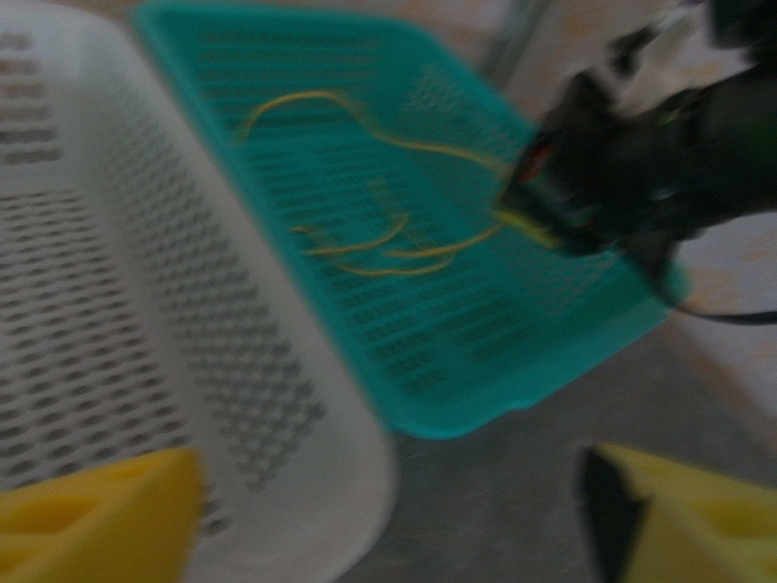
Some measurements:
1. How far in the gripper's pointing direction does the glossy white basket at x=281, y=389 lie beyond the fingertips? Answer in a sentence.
The along-axis distance from the fingertips to the glossy white basket at x=281, y=389 works out to 10 centimeters.
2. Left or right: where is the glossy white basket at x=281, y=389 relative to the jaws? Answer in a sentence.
Relative to the gripper, the glossy white basket at x=281, y=389 is on the left.
